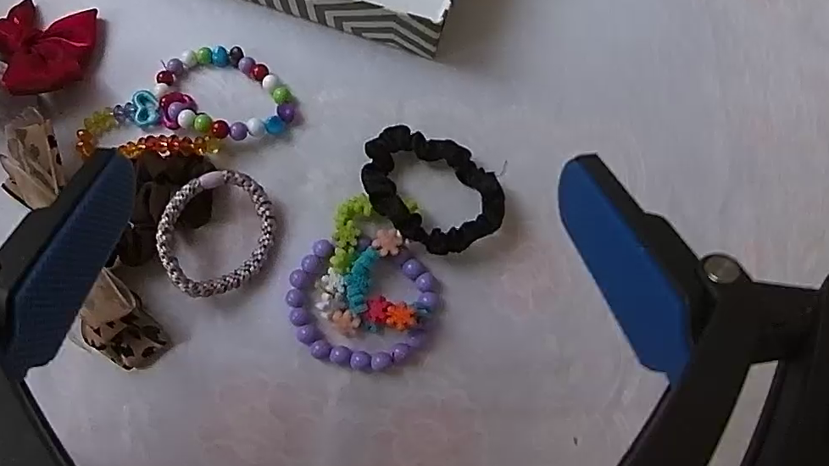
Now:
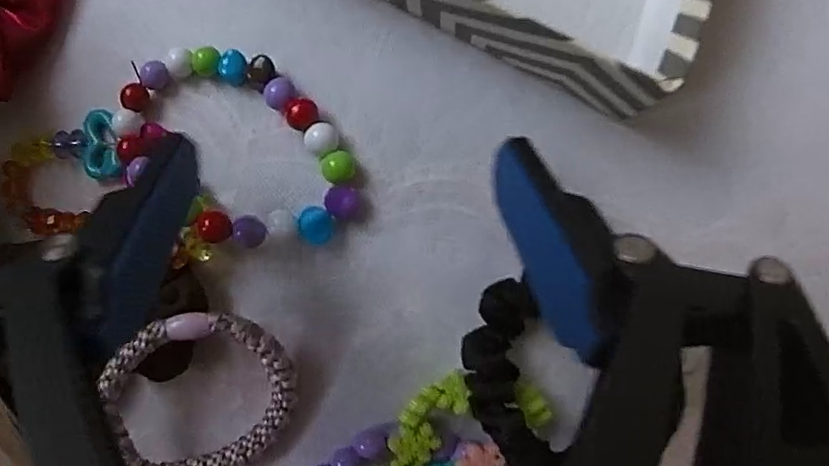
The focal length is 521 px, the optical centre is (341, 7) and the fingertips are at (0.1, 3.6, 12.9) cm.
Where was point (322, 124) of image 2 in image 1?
[271, 75]
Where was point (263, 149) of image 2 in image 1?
[240, 96]
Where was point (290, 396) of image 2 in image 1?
[272, 222]
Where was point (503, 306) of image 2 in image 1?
[380, 151]
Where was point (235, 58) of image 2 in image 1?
[220, 51]
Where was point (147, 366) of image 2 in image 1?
[185, 216]
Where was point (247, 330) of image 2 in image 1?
[243, 177]
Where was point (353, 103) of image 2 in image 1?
[287, 67]
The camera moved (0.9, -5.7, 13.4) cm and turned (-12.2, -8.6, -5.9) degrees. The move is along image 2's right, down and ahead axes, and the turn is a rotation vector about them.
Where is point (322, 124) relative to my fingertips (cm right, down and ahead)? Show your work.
Same point in image 1: (271, 75)
Lens distortion: small
Corrected for the turn = (271, 75) rotated by (12.2, 8.6, 5.9) degrees = (349, -40)
Shift in y = -40 - 124 = -164 px
Pixels from centre = -40 - 7 = -47 px
Depth = (focal length · move down - pixels from centre · move ahead) / shift = (521 · (-5.7) - (-47) · 13.4) / (-164) = (-2969.7 - (-629.8)) / (-164) = -2339.9 / (-164) = 14.3 cm
Right of the camera = (x - centre x) · depth / focal length = (322 - 341) · 14.3 / 521 = -0.5 cm
Down from the camera = (y - centre y) · depth / focal length = (124 - 7) · 14.3 / 521 = 3.2 cm
From the fingertips = (right, down, depth) - fingertips = (-0.5, 3.2, 14.3) - (0.1, 3.6, 12.9) = (-0.6, -0.4, 1.4) cm
Between the fingers? maybe
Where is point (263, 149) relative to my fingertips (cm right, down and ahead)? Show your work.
Same point in image 1: (240, 96)
Lens distortion: small
Corrected for the turn = (240, 96) rotated by (12.2, 8.6, 5.9) degrees = (318, -23)
Shift in y = -23 - 149 = -172 px
Pixels from centre = -23 - 7 = -30 px
Depth = (focal length · move down - pixels from centre · move ahead) / shift = (521 · (-5.7) - (-30) · 13.4) / (-172) = (-2969.7 - (-402)) / (-172) = -2567.7 / (-172) = 14.9 cm
Right of the camera ≈ -2.3 cm
Down from the camera ≈ 4.2 cm
From the fingertips = (right, down, depth) - fingertips = (-2.3, 4.2, 14.9) - (0.1, 3.6, 12.9) = (-2.4, 0.6, 2.0) cm
Between the fingers? no
